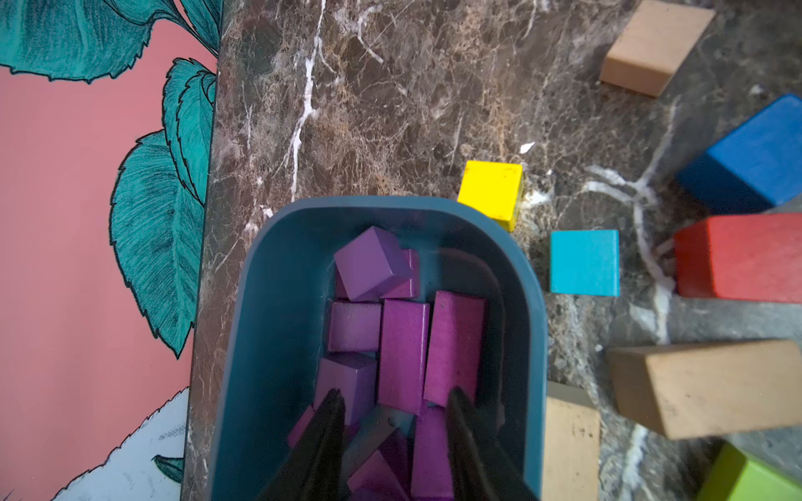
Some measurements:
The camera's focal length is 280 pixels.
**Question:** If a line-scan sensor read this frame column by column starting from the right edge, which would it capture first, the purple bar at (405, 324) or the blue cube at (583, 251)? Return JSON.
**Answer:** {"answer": "the blue cube"}

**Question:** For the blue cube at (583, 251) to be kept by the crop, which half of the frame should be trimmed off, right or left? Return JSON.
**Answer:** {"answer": "left"}

